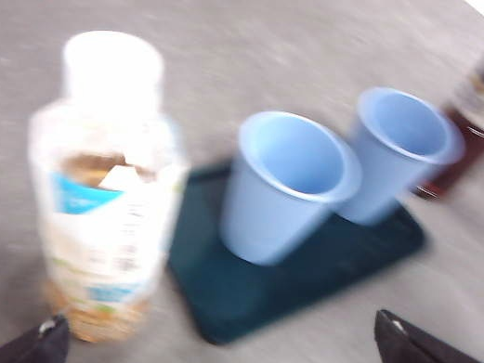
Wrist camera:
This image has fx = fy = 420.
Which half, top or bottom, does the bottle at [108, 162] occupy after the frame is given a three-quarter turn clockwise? bottom
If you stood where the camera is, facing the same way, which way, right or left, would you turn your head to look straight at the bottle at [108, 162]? left
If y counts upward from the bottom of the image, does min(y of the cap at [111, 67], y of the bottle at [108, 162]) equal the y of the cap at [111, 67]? no
